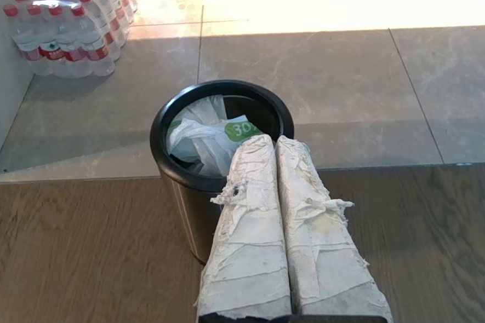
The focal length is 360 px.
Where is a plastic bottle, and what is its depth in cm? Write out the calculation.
Location: (23, 34)
Opposite edges: (13, 4), (39, 74)
Size in pixels = √((39 - 13)² + (74 - 4)²) = 75 px
Physical size ≈ 20.3 cm
Distance = focal length · physical size / size in pixels = 360 · 20.3 / 75 = 97.4 cm
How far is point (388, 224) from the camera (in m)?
0.788
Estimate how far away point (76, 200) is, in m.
0.852
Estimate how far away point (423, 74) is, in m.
1.042
